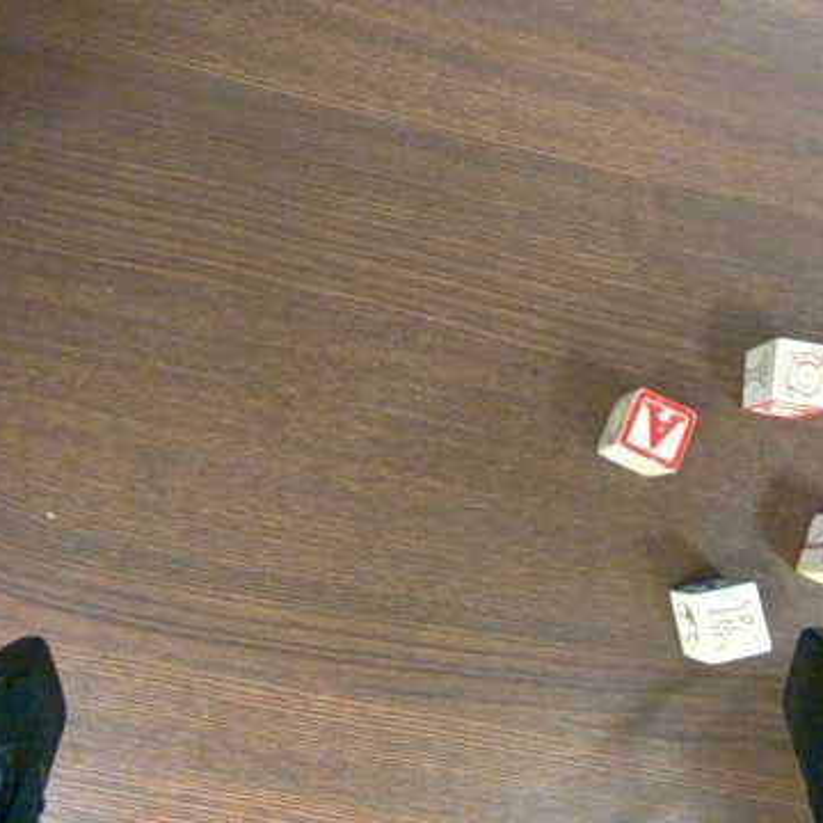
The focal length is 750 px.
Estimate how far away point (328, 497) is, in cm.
34.7
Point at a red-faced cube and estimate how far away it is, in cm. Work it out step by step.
Pixel: (648, 426)
Edges: (631, 469), (664, 399)
Apparent span = √((664 - 631)² + (469 - 399)²) = 77 px
Real span ≈ 3.6 cm
Distance = focal length · real span / apparent span = 750 · 3.6 / 77 = 35.1 cm
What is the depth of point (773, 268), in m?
0.390
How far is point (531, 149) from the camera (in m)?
0.388
